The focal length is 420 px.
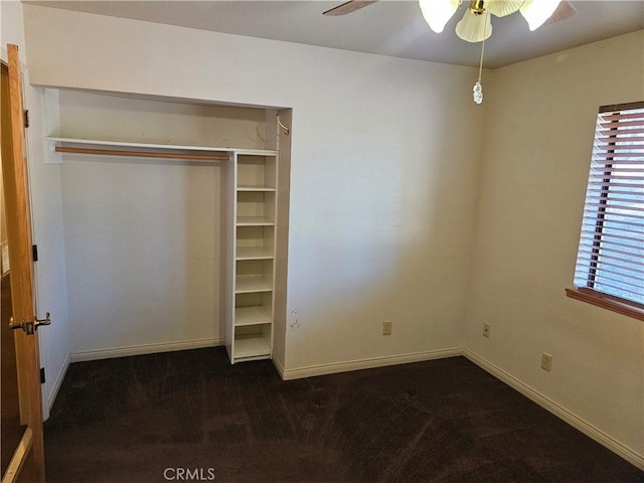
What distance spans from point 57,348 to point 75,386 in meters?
0.31

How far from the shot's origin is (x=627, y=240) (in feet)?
8.38

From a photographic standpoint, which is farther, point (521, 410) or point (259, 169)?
point (259, 169)

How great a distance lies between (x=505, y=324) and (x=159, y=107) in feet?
10.7

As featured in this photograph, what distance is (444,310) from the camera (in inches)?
148

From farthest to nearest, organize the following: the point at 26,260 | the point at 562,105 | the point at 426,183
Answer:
the point at 426,183 → the point at 562,105 → the point at 26,260

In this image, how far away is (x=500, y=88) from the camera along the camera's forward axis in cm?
342

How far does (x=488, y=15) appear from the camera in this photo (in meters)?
1.67

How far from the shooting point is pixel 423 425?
2.79 metres

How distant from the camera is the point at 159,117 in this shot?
338 cm

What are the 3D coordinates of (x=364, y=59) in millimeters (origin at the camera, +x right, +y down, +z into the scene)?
(314, -1334, 3119)

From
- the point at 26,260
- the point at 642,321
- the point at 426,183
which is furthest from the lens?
the point at 426,183

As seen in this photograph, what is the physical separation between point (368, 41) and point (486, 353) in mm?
2665

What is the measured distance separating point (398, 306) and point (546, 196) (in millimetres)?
1411

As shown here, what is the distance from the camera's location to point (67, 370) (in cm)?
328

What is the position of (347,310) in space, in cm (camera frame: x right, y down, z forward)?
(21, 56, 344)

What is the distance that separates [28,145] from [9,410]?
1615 millimetres

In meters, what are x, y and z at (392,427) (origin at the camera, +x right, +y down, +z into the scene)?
(0.46, 1.20, 2.75)

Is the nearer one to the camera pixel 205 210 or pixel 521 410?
pixel 521 410

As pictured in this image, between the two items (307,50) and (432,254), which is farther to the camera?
(432,254)

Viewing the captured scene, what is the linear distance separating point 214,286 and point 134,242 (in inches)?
30.0

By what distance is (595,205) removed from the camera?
2.72 meters

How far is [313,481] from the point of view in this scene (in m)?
2.26
